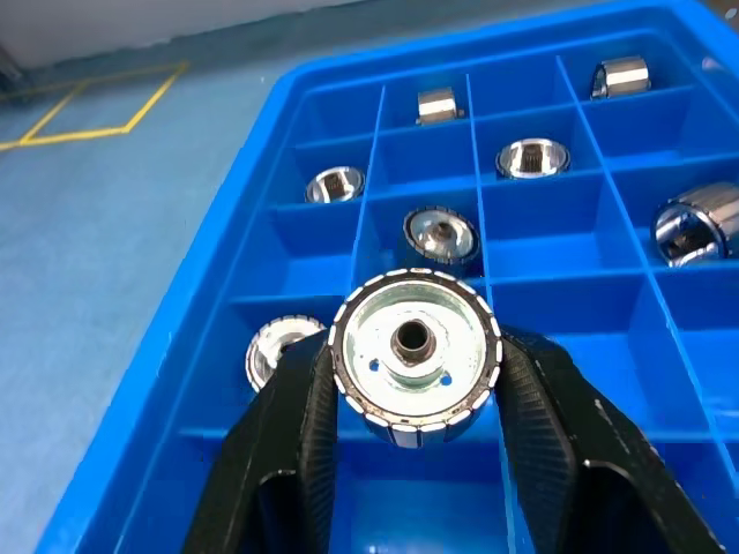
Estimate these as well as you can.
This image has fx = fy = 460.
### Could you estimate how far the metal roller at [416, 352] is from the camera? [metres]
Around 0.091 metres

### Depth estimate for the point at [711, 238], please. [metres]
Around 0.176 metres

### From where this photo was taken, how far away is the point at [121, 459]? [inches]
Around 4.7 inches

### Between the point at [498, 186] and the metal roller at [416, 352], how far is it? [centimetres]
Around 13.3 centimetres

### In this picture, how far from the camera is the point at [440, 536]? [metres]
Around 0.150 metres

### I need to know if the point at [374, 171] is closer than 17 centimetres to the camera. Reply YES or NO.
NO

